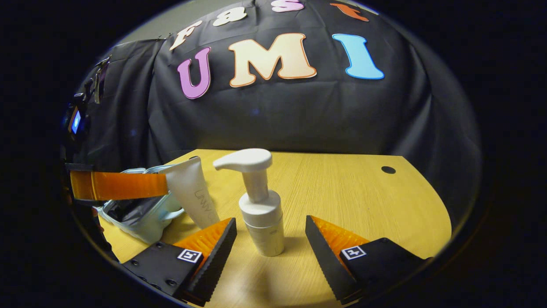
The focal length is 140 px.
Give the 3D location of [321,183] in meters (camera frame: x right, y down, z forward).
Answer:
(0.131, 0.091, 0.362)

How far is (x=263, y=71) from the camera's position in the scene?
1.637ft

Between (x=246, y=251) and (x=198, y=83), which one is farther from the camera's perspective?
(x=198, y=83)

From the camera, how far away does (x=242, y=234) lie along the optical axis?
21.8 centimetres

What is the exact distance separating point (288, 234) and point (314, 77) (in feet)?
1.894

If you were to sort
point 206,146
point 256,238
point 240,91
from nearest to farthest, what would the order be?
1. point 256,238
2. point 240,91
3. point 206,146

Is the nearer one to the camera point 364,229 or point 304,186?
point 364,229

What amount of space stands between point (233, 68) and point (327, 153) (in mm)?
612

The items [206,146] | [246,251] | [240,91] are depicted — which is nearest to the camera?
[246,251]

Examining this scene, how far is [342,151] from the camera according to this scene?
54.9cm

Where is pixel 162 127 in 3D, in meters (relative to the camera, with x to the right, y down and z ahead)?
(-0.847, -0.243, 0.802)

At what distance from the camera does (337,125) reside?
1.678 ft

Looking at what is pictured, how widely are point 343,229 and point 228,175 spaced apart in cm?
42.9

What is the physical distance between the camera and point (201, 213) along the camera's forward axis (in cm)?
17.5

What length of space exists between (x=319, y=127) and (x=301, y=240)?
469mm

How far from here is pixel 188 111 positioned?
675 mm

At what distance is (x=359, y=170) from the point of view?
0.399 metres

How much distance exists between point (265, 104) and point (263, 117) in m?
0.062

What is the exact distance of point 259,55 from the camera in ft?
1.540

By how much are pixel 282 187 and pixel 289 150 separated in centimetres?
28.5

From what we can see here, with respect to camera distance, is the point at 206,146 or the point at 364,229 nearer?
the point at 364,229

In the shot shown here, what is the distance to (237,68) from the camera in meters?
0.515

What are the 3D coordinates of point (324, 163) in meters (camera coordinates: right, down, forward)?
(0.181, 0.039, 0.477)
